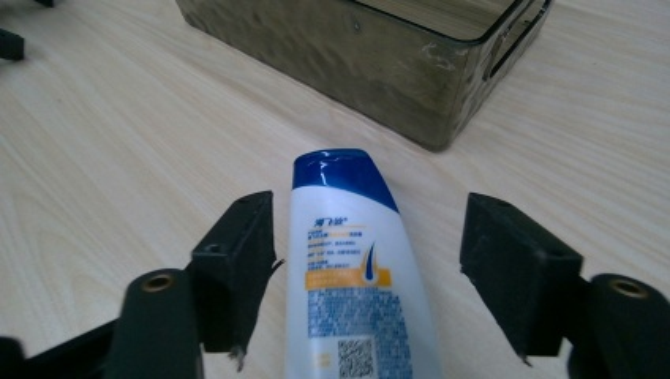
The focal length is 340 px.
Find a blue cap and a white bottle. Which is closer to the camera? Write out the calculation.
Blue cap: pixel (340, 169), depth ~ 16.6 cm
White bottle: pixel (359, 322), depth ~ 12.8 cm
Compare the depths: 12.8 < 16.6
Closer: white bottle
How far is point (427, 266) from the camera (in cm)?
17.2
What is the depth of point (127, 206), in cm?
20.6
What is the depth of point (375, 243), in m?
0.15
